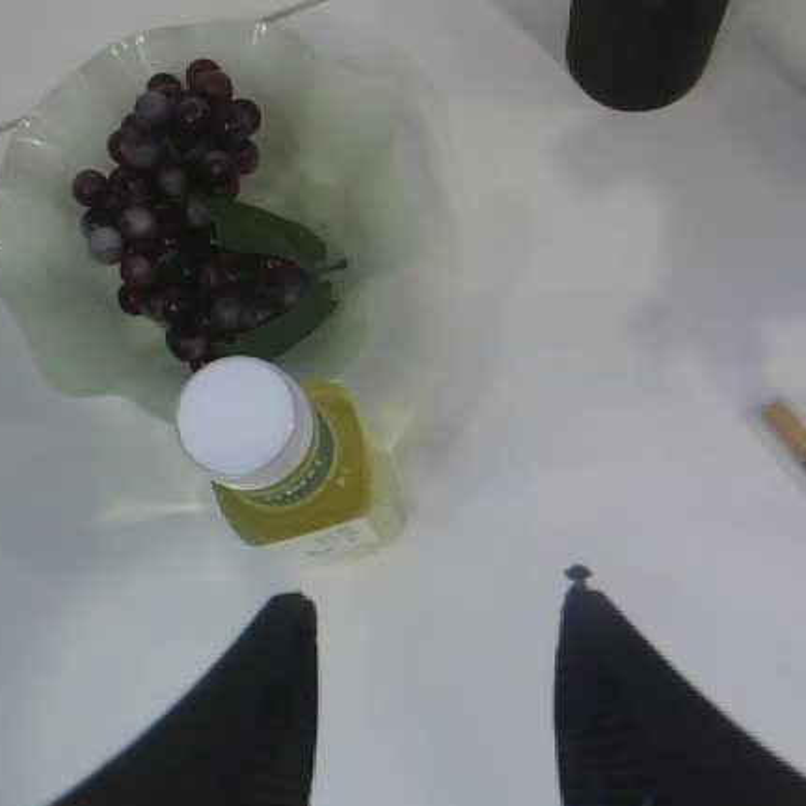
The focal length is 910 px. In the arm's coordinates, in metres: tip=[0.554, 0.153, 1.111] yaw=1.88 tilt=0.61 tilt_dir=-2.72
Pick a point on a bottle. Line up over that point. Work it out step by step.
Bottle: pixel (300, 484)
Spot straight below the gripper: (479, 643)
Offset right in the image ≈ -0.058 m
Offset up in the image ≈ 0.052 m
Image right, in the arm's axes = (cos(yaw), sin(yaw)) = (cos(1.88), sin(1.88)) = (-0.304, 0.953)
Image up, in the arm's axes = (-sin(yaw), cos(yaw)) = (-0.953, -0.304)
Move = offset right * image right + offset up * image up = -0.058 * (-0.304, 0.953) + 0.052 * (-0.953, -0.304) = (-0.032, -0.071) m
New position = tip + move = (0.554, 0.153) + (-0.032, -0.071) = (0.522, 0.082) m
Distance to move = sqrt((-0.032)^2 + (-0.071)^2) = 0.078 m
Lined up before the move (within 0.02 m)? 0.078 >= 0.02, so no
